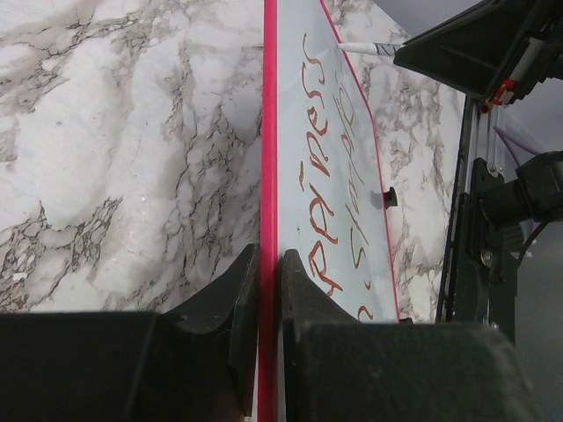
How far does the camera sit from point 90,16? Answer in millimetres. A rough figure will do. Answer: Estimated at 339 millimetres.
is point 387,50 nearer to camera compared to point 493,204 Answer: yes
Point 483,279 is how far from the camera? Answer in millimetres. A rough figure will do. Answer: Estimated at 495 millimetres.
